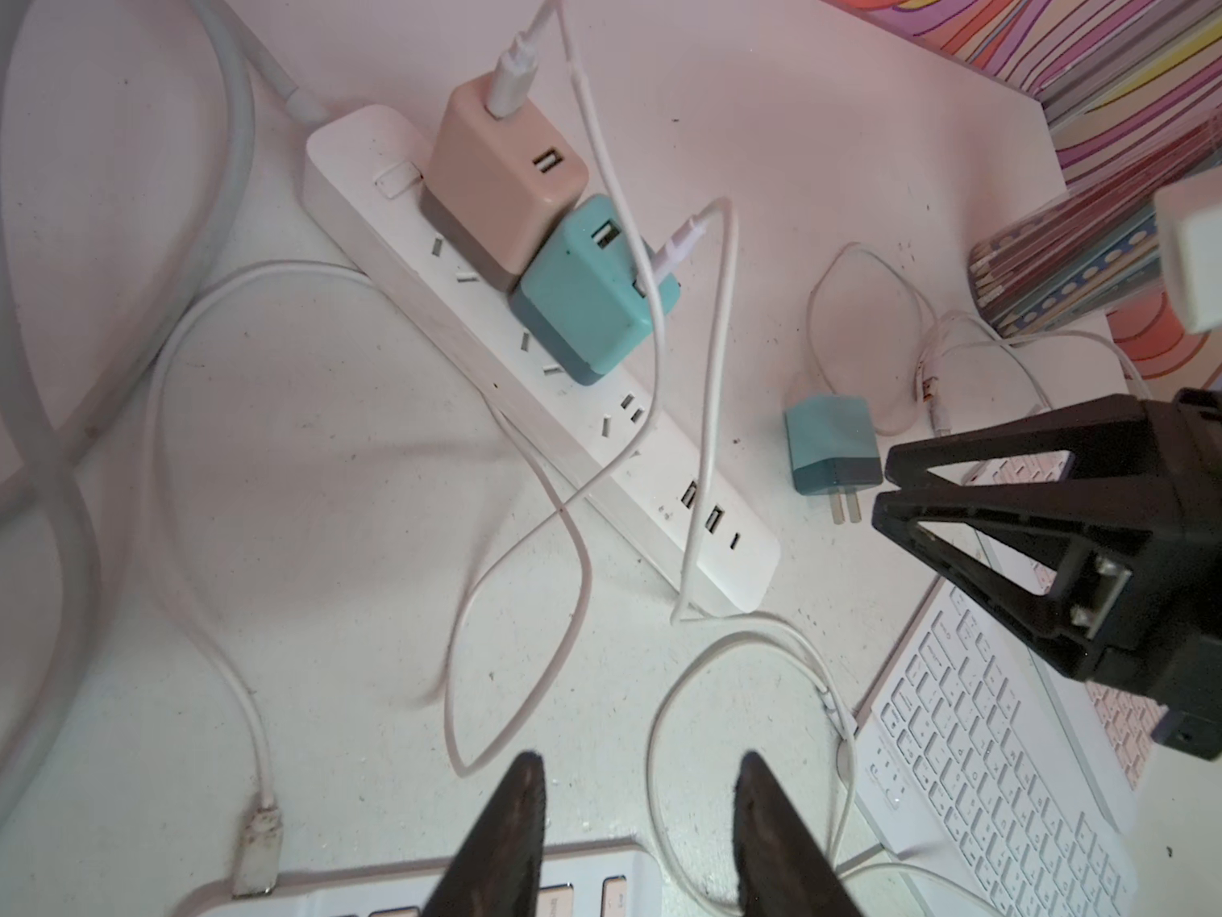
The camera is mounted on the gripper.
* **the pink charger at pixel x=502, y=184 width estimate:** 50 millimeters
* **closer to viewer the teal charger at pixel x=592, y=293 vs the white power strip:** the teal charger
